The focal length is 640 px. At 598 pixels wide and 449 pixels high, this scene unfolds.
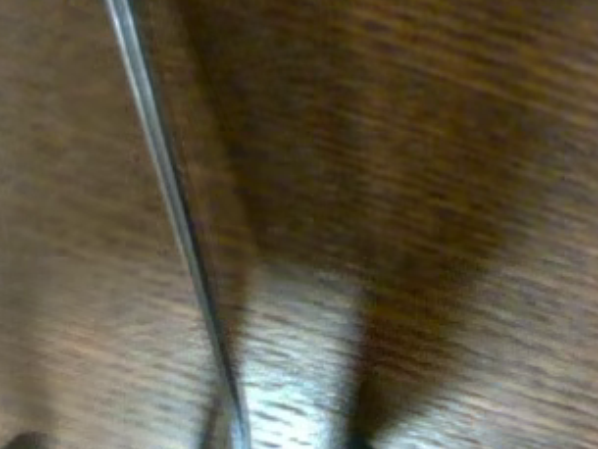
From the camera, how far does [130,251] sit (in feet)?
0.279

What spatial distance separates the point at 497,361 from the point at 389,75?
0.140ft

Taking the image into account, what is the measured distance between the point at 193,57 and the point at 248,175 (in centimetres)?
1.6

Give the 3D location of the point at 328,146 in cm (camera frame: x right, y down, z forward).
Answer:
(0.3, -1.0, 8.2)

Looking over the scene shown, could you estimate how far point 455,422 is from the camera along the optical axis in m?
0.097

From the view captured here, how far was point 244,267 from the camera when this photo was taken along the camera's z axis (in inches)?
3.42

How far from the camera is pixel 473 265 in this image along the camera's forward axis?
0.089m

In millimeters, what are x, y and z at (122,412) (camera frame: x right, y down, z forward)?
(-27, 29, 94)

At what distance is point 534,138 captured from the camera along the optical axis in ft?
0.273

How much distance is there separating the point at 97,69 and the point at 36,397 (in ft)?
0.167

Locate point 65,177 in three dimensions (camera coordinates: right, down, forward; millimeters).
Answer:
(-31, -6, 81)

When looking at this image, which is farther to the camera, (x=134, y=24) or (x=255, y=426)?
(x=255, y=426)

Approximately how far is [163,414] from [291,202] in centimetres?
3.8

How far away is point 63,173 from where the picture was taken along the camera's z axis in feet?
0.265

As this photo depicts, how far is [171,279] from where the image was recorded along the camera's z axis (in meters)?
0.087

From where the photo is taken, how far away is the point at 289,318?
0.090 metres

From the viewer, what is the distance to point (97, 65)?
7.6 centimetres

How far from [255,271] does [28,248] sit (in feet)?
0.104
